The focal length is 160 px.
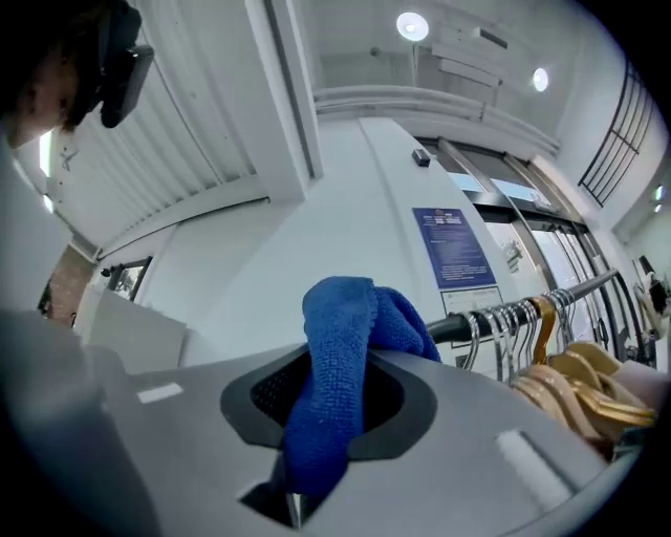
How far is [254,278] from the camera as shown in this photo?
68.5 cm

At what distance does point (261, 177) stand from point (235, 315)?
29.63 inches

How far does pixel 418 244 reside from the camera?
2.141 feet

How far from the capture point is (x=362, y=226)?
0.76m

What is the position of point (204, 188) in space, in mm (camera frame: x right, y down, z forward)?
(-1130, -668, 1044)

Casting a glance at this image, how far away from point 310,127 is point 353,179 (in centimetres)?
42.9

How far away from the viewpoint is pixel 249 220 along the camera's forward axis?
0.90m

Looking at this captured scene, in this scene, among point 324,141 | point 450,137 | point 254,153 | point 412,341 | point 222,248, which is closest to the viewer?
point 412,341

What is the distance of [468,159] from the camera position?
159.0 centimetres

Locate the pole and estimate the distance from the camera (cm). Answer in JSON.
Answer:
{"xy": [451, 327], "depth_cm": 11.4}

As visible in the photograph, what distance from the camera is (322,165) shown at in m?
0.98

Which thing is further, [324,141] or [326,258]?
[324,141]

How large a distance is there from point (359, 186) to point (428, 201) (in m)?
0.43

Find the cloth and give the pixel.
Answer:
(351, 325)

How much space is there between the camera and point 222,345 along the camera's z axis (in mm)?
535

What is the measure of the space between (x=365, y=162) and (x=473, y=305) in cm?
118.1

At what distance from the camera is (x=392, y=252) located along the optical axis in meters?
0.67

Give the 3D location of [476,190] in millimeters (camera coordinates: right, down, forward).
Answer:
(1489, -806, 1258)

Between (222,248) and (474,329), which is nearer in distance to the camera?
(474,329)
